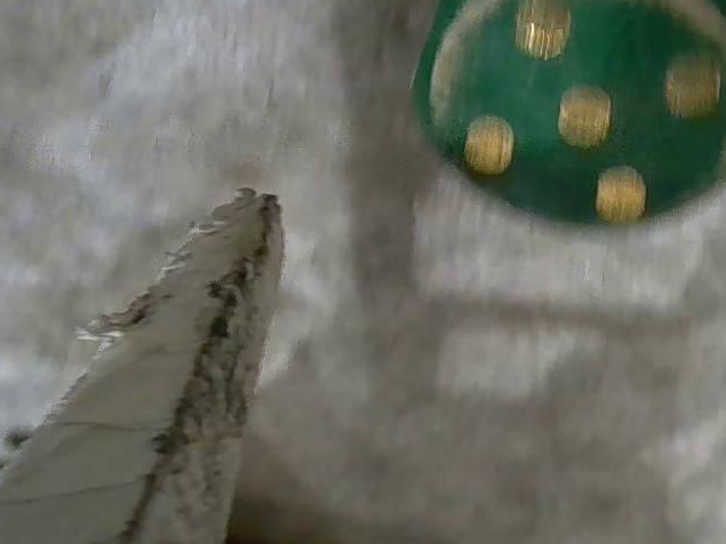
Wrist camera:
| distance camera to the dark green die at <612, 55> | 9.4 centimetres. |
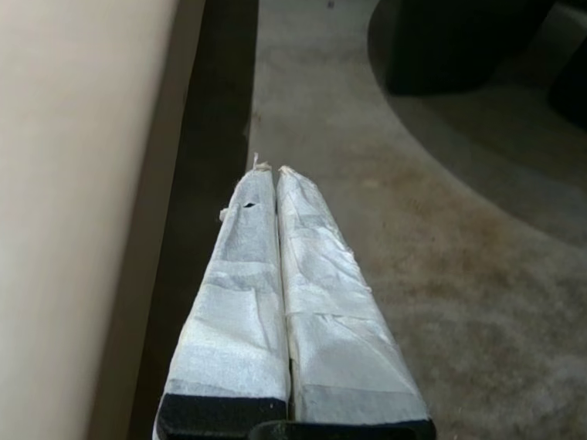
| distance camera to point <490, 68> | 112.8 centimetres. |
